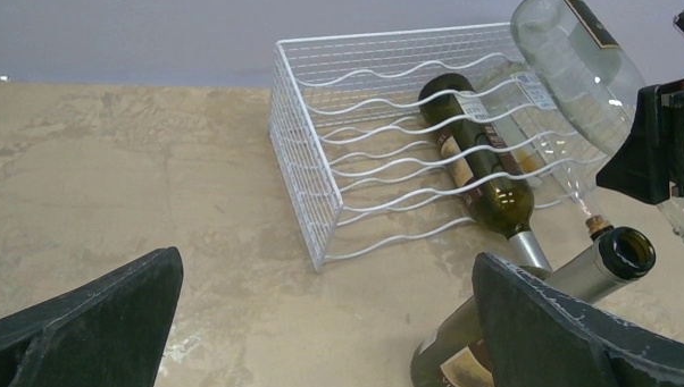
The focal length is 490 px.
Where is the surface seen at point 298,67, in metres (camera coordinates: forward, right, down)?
(0.524, -0.047, -0.136)

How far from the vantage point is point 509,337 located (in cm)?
11.7

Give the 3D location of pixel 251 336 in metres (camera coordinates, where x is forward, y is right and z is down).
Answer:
(0.485, -0.088, 0.140)

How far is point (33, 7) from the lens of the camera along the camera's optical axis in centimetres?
53.3

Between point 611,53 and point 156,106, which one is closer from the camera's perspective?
point 611,53

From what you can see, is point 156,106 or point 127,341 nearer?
point 127,341

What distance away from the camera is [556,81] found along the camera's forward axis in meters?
0.52

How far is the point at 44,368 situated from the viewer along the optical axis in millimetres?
82

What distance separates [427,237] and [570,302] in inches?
19.06

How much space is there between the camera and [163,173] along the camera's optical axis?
56.4 centimetres

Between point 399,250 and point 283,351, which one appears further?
point 399,250

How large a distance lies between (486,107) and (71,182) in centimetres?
49.5

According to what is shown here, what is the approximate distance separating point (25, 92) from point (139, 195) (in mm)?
206

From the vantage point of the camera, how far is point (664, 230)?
2.160 feet

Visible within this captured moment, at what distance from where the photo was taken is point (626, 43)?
27.85 inches

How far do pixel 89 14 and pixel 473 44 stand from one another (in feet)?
1.47

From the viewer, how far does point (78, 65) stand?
603 mm
